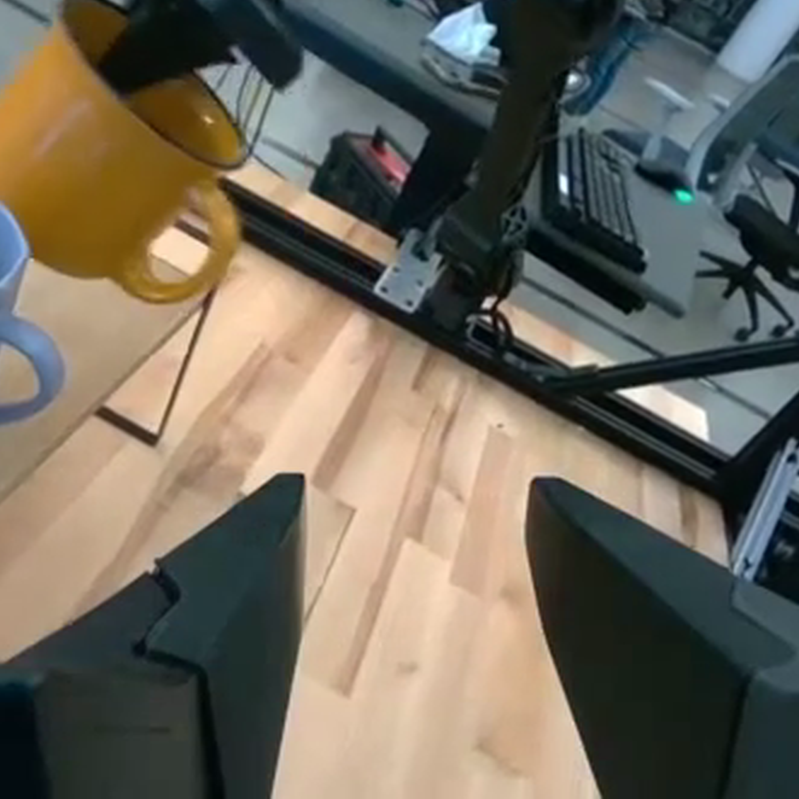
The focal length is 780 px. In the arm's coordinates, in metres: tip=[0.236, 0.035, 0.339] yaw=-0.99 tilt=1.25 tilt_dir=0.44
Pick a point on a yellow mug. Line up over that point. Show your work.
Yellow mug: at (90, 153)
Spot straight below the gripper: below the picture
Error right in the picture ≈ -0.091 m
Error up in the picture ≈ 0.244 m
Picture right, in the arm's axes = (cos(yaw), sin(yaw)) = (cos(-0.99), sin(-0.99)) = (0.549, -0.836)
Picture up, in the arm's axes = (-sin(yaw), cos(yaw)) = (0.836, 0.549)
Move = error right * picture right + error up * picture up = -0.091 * (0.549, -0.836) + 0.244 * (0.836, 0.549) = (0.154, 0.210) m
New position = tip + move = (0.236, 0.035) + (0.154, 0.210) = (0.390, 0.245) m
Length of the move = sqrt(0.154^2 + 0.210^2) = 0.260 m
Already lined up (within 0.02 m)? 0.260 >= 0.02, so no
